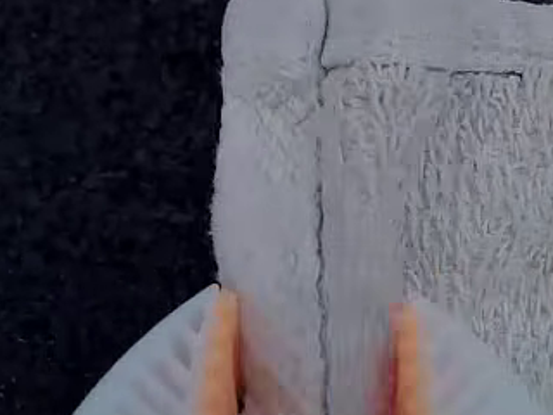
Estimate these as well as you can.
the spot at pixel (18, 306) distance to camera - 0.11 meters
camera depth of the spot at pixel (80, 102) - 0.12 meters
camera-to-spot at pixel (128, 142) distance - 0.12 meters
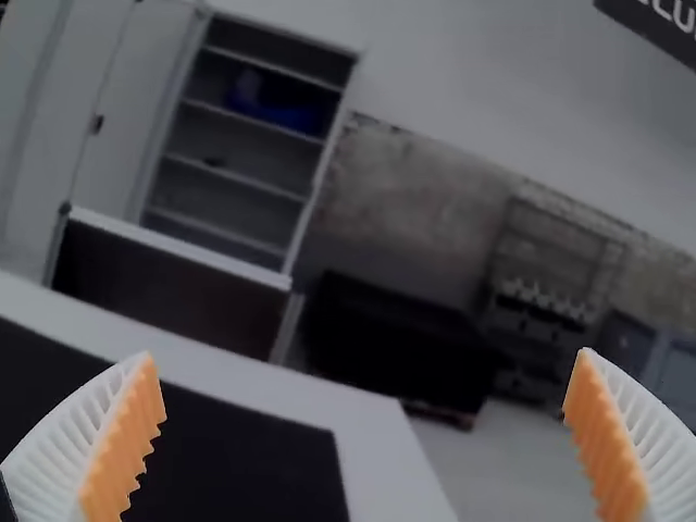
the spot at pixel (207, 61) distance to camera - 3.60 meters
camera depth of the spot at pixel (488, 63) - 3.81 meters
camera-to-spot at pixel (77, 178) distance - 3.38 meters
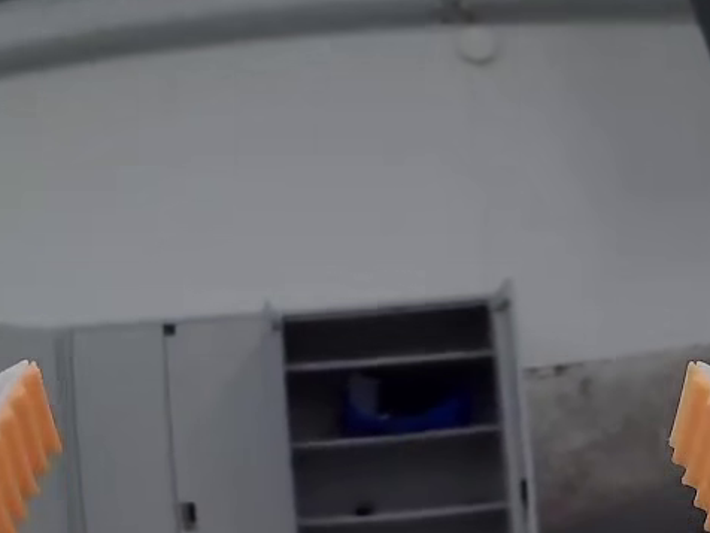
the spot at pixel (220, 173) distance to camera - 4.07 meters
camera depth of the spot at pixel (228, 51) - 4.23 meters
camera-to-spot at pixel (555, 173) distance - 4.07 meters
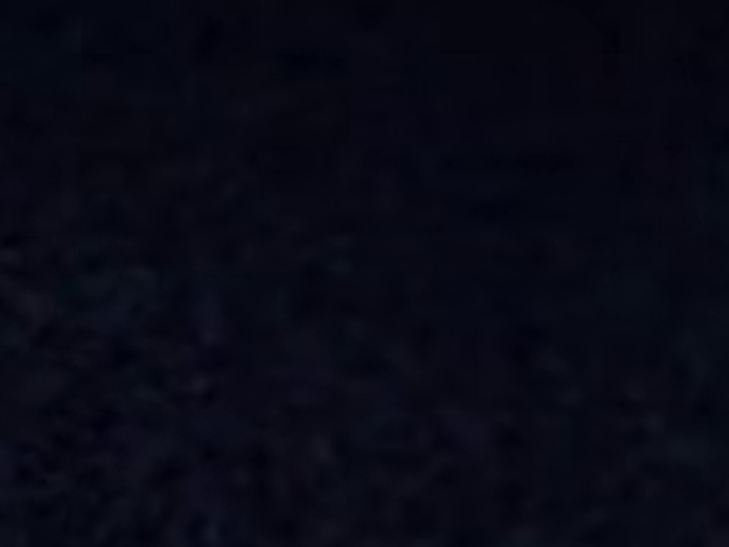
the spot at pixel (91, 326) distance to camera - 0.21 meters
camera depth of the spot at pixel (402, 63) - 0.25 meters
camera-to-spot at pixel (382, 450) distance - 0.22 meters
